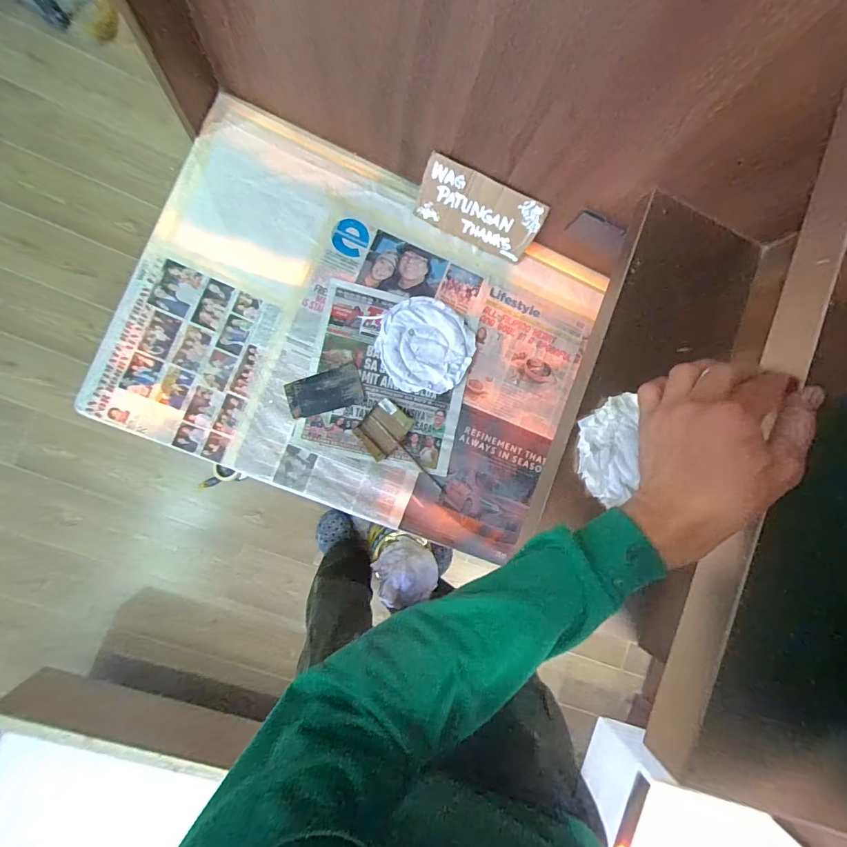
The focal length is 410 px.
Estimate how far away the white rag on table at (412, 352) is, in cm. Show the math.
Edge pixels: (405, 299), (447, 392)
Real size ≈ 18.8 cm
Size in pixels = √((447 − 405)² + (392 − 299)²) = 102 px
Depth = focal length × real size ÷ size in pixels = 410 × 18.8 ÷ 102 = 75.6 cm
